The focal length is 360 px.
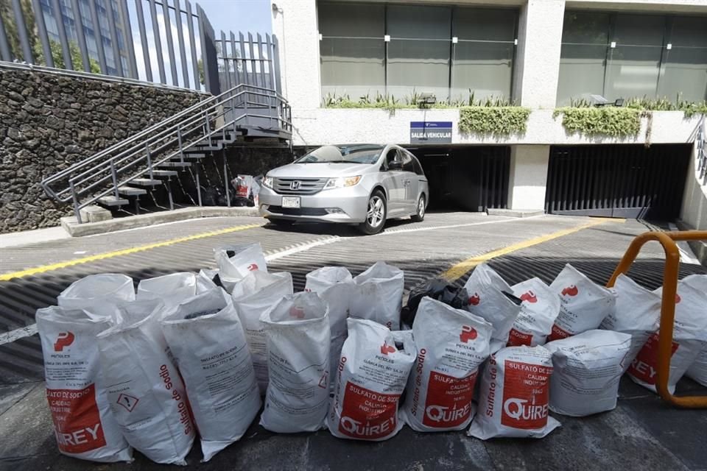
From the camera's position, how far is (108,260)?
427cm

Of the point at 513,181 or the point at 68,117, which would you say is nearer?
the point at 68,117

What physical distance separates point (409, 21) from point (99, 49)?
8.07m

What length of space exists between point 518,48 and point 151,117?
10387 millimetres

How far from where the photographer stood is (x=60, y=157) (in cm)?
702

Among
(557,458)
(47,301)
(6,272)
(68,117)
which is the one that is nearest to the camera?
(557,458)

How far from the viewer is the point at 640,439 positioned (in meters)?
1.66

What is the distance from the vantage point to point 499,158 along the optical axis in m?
11.3

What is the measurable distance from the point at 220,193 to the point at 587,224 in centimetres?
914

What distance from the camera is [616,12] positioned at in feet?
36.0

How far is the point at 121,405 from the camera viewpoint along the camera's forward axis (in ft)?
4.78

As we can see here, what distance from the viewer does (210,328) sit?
1500 millimetres

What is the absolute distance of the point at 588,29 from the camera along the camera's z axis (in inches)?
434

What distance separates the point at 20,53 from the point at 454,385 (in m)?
9.31

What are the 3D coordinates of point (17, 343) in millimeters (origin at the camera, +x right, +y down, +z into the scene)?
(-2341, 751, 2480)

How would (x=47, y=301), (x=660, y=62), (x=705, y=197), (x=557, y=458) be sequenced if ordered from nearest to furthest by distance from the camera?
1. (x=557, y=458)
2. (x=47, y=301)
3. (x=705, y=197)
4. (x=660, y=62)

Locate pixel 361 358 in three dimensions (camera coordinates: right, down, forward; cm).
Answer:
(3, 55, 159)

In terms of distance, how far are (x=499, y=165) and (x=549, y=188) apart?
1.73 m

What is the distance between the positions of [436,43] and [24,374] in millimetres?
11837

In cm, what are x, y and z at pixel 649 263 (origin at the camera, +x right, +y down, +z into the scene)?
(374, 35, 451)

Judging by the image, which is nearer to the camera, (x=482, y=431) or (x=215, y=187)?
(x=482, y=431)

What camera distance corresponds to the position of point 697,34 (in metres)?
11.5
